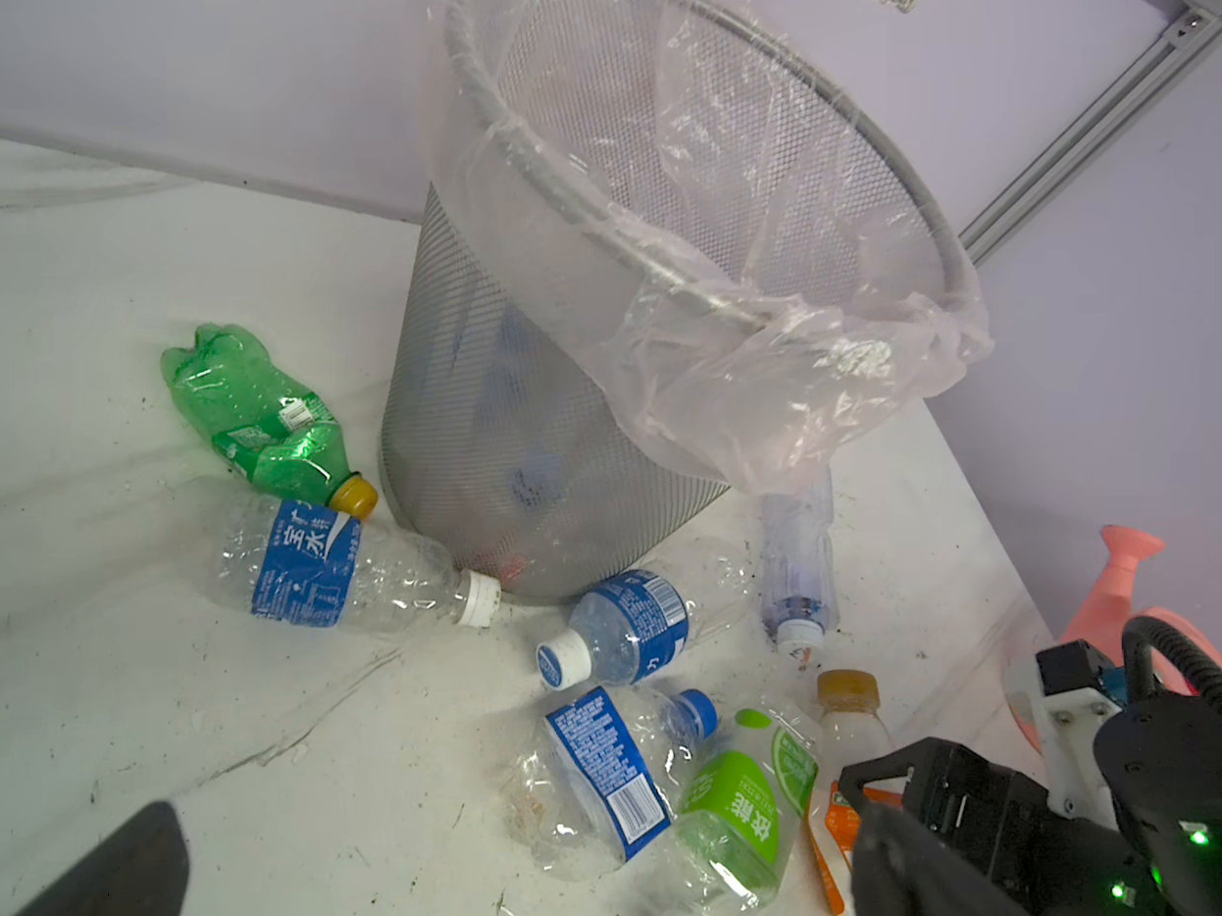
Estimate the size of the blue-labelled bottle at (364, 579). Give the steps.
Actual size: about 19.4 cm
Endpoints: (184, 532), (493, 614)
Size in the image = sqrt((493 - 184)^2 + (614 - 532)^2) = 320 px
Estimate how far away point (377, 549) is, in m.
0.38
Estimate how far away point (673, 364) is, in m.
0.23
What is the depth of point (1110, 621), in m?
0.56
